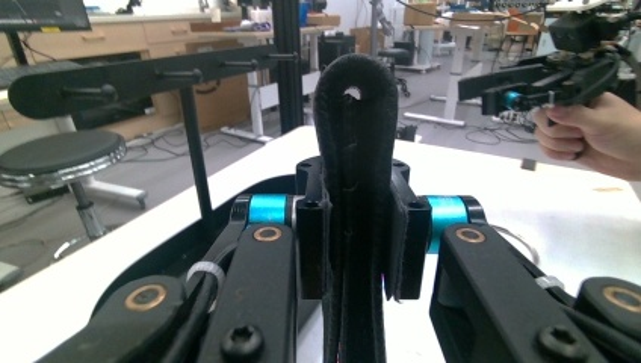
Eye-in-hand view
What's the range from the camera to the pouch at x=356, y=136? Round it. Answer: 8cm
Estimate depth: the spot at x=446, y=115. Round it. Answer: 265cm
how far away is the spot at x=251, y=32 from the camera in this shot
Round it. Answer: 220cm
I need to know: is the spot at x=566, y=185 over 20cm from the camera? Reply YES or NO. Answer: YES
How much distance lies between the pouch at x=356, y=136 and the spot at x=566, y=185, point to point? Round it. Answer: 51cm
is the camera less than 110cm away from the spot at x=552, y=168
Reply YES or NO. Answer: YES
